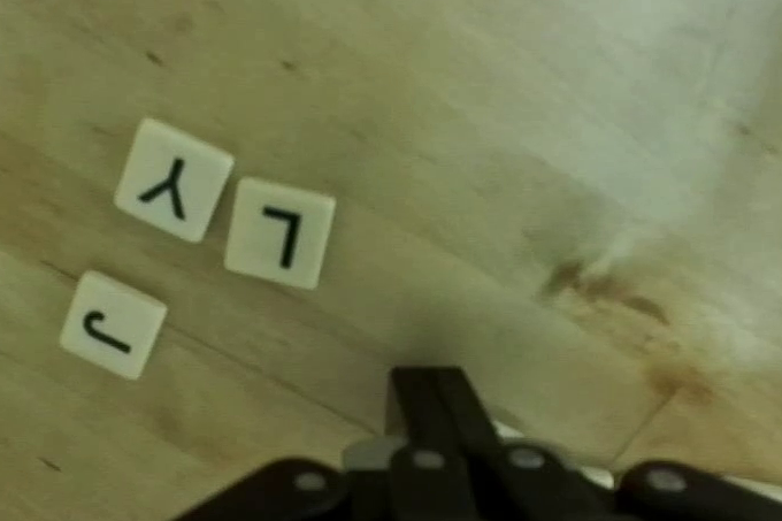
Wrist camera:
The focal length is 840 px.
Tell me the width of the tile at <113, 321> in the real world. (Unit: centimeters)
1.9 centimeters
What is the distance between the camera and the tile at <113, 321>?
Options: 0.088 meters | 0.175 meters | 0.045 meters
0.175 meters
